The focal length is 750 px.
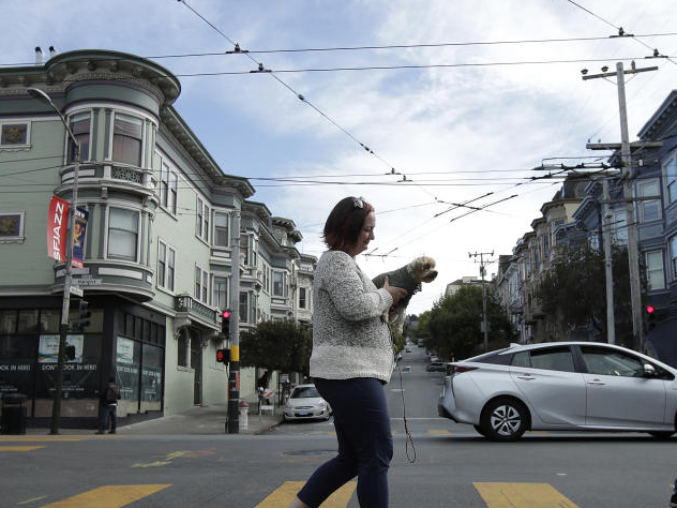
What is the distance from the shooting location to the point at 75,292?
22.7m

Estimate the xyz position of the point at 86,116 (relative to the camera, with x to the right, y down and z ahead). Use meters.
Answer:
(-8.84, -4.82, 27.17)

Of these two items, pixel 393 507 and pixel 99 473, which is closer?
pixel 393 507

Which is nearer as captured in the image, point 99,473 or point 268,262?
point 99,473

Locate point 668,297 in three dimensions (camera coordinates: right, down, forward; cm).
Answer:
(1479, 194, 3288)

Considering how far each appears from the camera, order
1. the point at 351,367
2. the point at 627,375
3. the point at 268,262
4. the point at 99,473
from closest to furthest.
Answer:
the point at 351,367 → the point at 99,473 → the point at 627,375 → the point at 268,262

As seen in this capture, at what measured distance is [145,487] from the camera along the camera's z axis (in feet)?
20.5

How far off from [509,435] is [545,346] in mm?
1430

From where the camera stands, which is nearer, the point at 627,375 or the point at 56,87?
the point at 627,375

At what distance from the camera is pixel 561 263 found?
3594 centimetres

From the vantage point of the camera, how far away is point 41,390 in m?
26.7

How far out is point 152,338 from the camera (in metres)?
30.1

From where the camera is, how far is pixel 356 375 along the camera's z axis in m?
3.58

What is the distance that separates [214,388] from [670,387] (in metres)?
31.7

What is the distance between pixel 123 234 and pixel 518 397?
1927cm

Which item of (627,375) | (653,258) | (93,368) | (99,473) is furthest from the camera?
(653,258)

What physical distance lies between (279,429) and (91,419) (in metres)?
6.35

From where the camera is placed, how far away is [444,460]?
800 centimetres

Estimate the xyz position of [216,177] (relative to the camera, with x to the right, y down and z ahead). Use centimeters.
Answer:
(-585, -368, 3694)

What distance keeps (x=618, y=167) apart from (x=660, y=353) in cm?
1108

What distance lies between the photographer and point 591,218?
4709 centimetres

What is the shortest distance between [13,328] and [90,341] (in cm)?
323

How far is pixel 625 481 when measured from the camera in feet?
19.9
